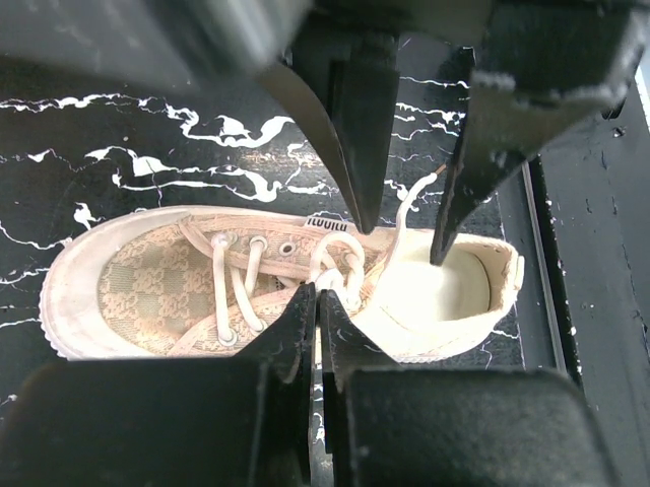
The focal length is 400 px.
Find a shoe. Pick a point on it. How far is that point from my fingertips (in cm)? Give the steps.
Where the fingertips would meet: at (321, 298), depth ≈ 14.9 cm
Shoe: at (175, 281), depth ≈ 20.7 cm
Forward = object depth - fingertip depth = 20.7 - 14.9 = 5.8 cm
Right of the fingertips ≈ -7.7 cm
Down from the fingertips ≈ -0.1 cm
Total distance = √(forward² + right² + down²) = √(5.8² + (-7.7)² + (-0.1)²) = 9.6 cm
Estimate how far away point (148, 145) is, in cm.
25.6
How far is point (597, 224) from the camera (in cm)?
31.5
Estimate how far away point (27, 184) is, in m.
0.23
